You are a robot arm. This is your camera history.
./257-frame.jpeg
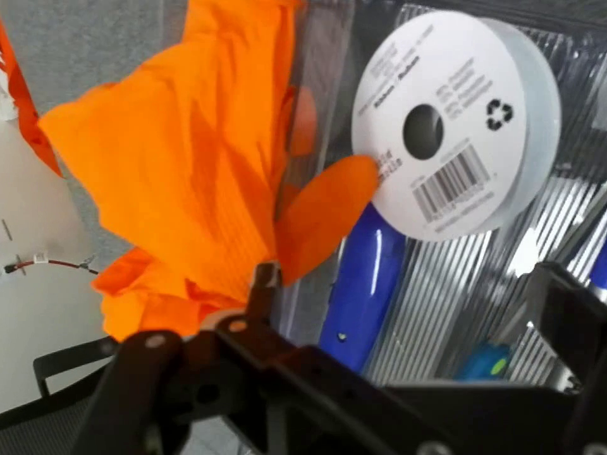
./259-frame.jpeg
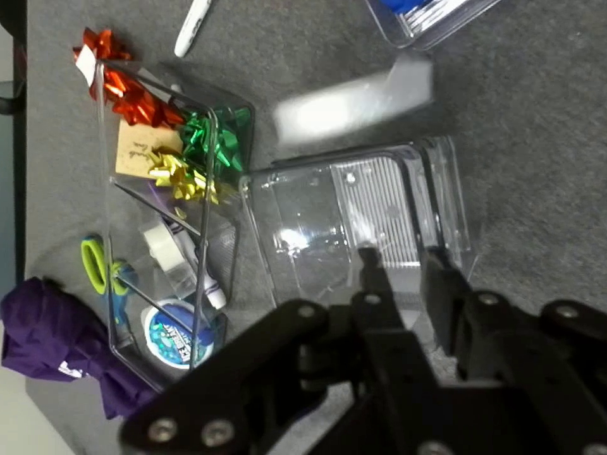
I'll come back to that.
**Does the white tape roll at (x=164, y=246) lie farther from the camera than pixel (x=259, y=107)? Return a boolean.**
True

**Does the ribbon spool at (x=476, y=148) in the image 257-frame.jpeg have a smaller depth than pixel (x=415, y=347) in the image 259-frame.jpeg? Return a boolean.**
False

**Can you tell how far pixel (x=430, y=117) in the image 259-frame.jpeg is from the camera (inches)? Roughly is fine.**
11 inches.

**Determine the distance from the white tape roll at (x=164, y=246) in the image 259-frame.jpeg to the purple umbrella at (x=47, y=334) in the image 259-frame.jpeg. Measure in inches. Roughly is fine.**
13 inches.

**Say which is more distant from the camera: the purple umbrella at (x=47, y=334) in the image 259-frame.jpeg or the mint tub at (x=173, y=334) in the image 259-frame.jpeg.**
The purple umbrella.

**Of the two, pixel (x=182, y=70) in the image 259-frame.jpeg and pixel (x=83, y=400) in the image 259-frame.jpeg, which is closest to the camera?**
Pixel (x=182, y=70) in the image 259-frame.jpeg.

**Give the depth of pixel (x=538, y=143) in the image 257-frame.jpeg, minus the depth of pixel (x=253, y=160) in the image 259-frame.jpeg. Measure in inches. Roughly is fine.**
-10 inches.

